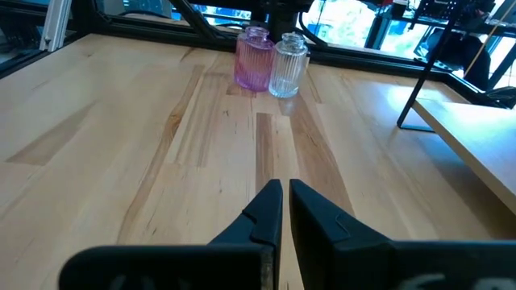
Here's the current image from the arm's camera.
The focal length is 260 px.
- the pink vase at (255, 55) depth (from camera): 370 millimetres
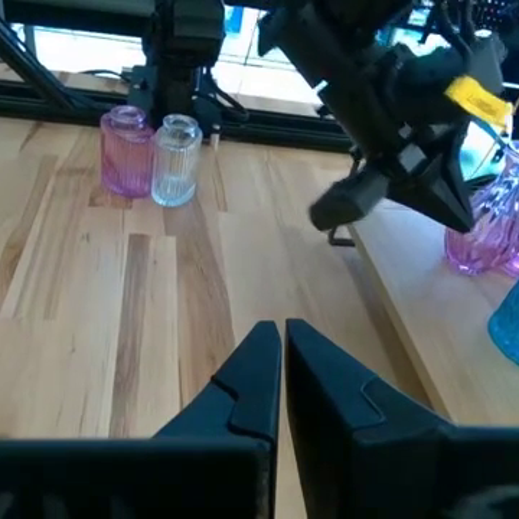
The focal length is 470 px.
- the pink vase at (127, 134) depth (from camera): 462 millimetres
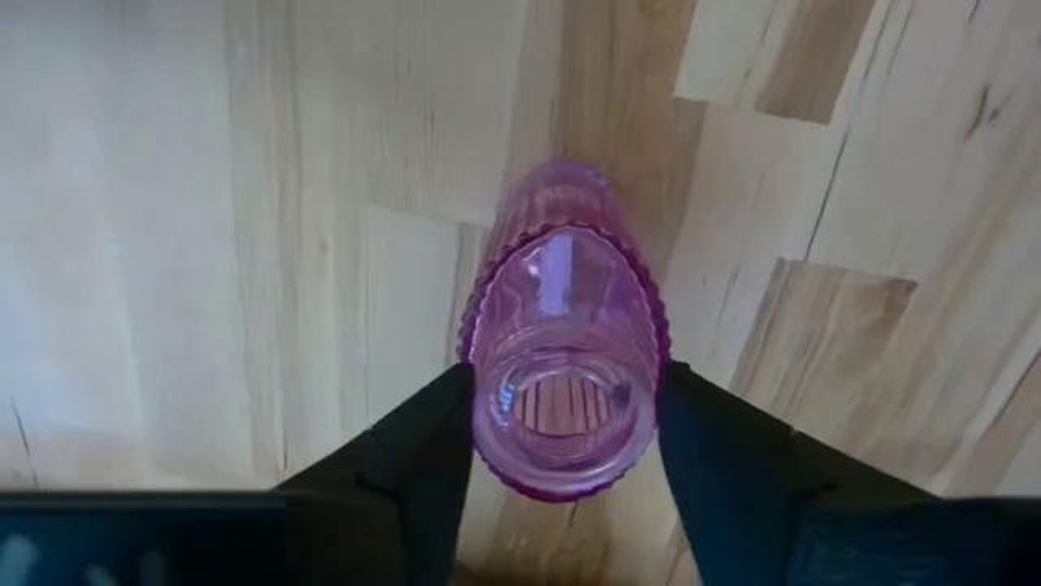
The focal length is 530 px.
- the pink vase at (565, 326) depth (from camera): 106 millimetres
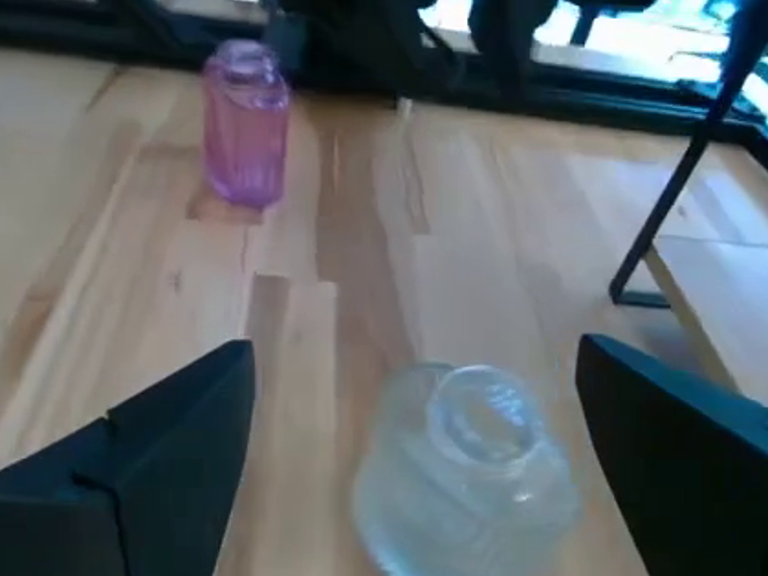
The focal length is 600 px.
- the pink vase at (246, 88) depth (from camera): 325 millimetres
